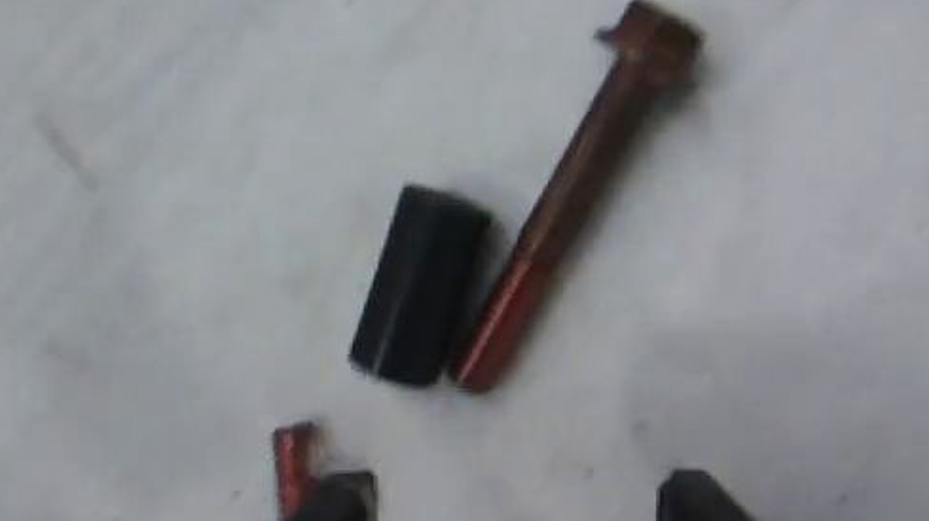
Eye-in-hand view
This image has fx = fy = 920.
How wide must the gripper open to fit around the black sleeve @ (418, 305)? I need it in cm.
1.9 centimetres
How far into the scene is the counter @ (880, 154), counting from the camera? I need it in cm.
15.9 centimetres
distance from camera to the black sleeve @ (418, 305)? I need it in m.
0.167 metres
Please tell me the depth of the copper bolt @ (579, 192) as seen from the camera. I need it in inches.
6.4 inches
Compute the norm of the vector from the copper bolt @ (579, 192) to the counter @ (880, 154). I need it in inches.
2.0 inches
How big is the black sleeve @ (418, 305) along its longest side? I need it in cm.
3.6 centimetres
